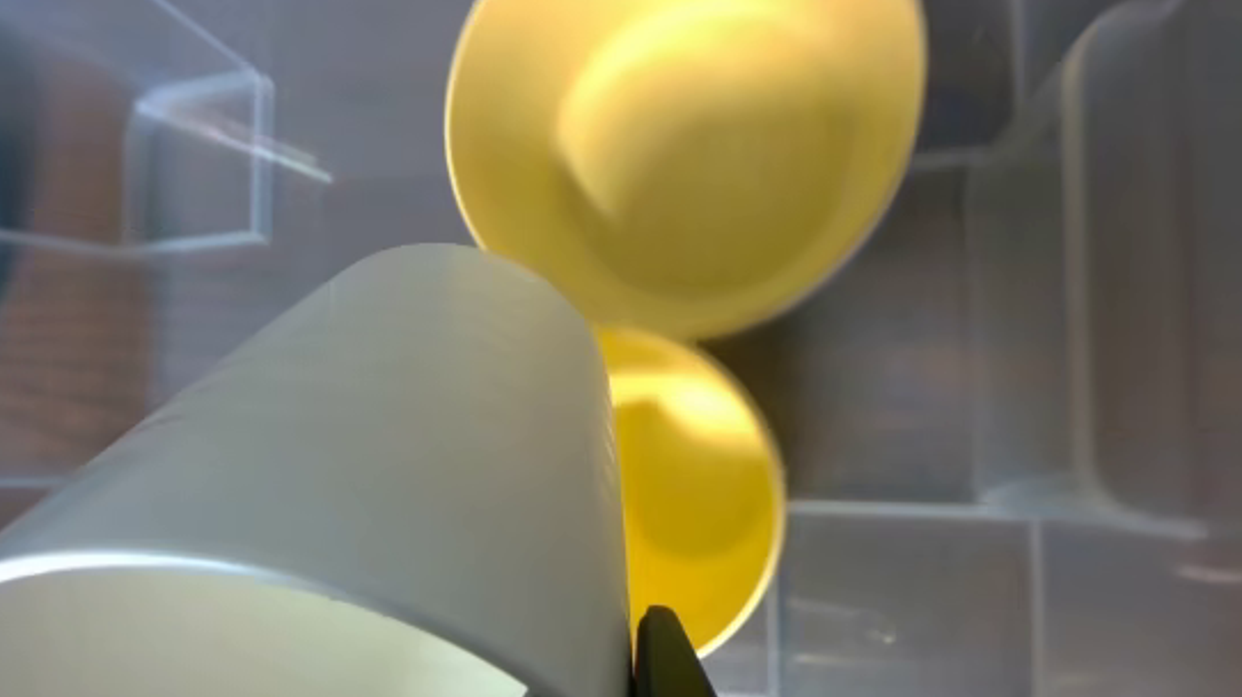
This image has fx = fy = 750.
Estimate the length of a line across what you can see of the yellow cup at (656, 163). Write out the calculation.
Real size ≈ 11.2 cm
Opposite edges: (450, 163), (906, 163)
Size in pixels = 906 - 450 = 456 px
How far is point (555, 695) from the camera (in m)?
0.066
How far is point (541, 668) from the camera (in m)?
0.067
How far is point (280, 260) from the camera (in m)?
0.300
